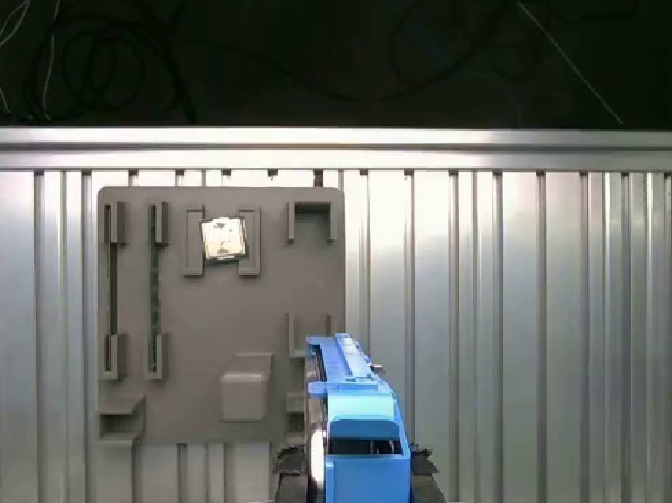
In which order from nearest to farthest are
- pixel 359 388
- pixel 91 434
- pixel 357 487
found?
pixel 357 487, pixel 359 388, pixel 91 434

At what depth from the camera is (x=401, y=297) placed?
47.8 centimetres

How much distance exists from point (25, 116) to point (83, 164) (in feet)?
3.198

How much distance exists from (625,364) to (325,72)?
3.275 feet

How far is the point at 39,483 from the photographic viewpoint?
17.53 inches

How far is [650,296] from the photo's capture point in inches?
19.67

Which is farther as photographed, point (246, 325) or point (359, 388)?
point (246, 325)

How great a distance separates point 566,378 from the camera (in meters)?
0.489

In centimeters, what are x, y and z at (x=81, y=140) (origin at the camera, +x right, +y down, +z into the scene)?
(-21.7, -9.4, 45.7)

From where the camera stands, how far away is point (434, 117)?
1314mm

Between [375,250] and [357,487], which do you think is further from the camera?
[375,250]

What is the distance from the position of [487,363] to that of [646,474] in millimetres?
182

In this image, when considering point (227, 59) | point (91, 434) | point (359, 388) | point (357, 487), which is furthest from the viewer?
point (227, 59)

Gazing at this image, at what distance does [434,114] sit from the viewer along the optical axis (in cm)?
131.4

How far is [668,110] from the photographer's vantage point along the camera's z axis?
1.351 metres

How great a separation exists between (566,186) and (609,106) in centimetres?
100.4

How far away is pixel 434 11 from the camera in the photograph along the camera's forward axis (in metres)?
1.314

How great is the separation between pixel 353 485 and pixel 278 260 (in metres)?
0.341

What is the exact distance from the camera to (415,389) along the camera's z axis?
47.6 centimetres

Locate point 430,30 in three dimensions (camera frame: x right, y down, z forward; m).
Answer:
(0.224, -0.522, 1.313)

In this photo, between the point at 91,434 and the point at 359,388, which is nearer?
the point at 359,388

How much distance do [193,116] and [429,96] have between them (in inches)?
22.03

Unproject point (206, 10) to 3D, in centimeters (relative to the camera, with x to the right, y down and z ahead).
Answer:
(-30.2, -56.2, 127.4)
